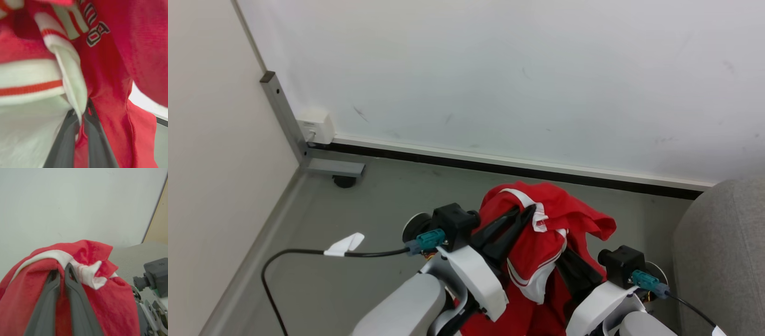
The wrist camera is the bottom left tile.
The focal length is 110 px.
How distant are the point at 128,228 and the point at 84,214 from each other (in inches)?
25.58

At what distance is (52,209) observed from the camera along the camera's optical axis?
0.646m

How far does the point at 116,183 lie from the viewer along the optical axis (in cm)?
93.0

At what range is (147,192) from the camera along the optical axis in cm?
127.0

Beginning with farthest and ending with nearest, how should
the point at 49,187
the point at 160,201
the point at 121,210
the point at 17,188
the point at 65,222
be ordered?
1. the point at 160,201
2. the point at 121,210
3. the point at 65,222
4. the point at 49,187
5. the point at 17,188

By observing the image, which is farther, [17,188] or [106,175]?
[106,175]

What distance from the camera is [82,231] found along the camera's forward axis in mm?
874

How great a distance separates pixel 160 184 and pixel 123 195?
0.660 metres

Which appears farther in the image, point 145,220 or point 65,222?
point 145,220

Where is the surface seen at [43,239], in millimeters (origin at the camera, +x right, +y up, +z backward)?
(-246, 78, -672)

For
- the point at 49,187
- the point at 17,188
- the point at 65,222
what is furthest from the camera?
the point at 65,222

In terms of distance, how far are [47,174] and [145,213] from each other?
3.941ft

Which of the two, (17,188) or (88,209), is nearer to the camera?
(17,188)

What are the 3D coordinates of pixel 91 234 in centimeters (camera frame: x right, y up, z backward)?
(6.0, 13.6, -96.0)

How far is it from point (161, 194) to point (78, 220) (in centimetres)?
119.6

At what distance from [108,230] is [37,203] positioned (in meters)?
0.683

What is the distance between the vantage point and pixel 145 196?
4.181 ft

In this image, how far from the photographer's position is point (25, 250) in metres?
0.613

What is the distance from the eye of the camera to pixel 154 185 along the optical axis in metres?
1.314

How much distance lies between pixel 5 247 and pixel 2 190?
26.9 cm

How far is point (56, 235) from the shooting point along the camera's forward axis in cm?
72.7

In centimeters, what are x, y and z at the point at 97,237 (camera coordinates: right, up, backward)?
(11.0, 12.3, -101.6)

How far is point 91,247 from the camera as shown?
119 mm
